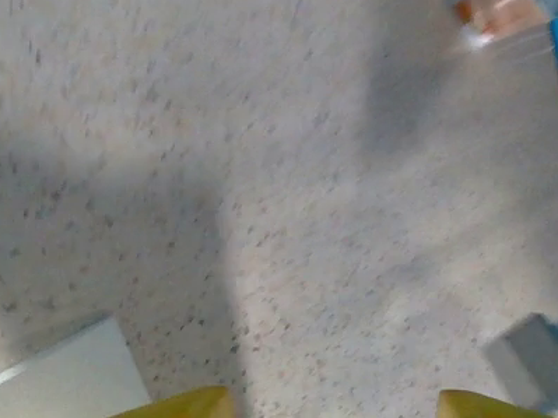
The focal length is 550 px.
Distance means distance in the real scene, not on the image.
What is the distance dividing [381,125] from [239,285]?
0.147 m

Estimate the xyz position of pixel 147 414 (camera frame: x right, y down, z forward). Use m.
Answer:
(-0.019, 0.030, 0.082)

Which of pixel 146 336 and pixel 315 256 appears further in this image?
pixel 315 256

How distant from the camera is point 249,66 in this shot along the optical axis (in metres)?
0.269

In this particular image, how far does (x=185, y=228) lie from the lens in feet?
0.766

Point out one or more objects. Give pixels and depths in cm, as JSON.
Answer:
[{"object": "white paper", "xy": [18, 394], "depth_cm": 18.4}]

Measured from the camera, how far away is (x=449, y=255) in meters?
0.367

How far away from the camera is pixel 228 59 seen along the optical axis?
261 mm

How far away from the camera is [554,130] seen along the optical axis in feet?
1.735

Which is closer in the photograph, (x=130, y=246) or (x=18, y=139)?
(x=18, y=139)

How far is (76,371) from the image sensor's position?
0.196m

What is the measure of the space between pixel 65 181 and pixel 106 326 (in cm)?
5.5

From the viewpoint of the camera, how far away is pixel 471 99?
0.418 m

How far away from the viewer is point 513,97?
0.471 meters

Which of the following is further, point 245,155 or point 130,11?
point 245,155

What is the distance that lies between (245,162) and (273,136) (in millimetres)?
24

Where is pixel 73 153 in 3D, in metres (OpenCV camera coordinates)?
(-0.075, -0.020, 0.207)

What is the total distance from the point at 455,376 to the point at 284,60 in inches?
9.10
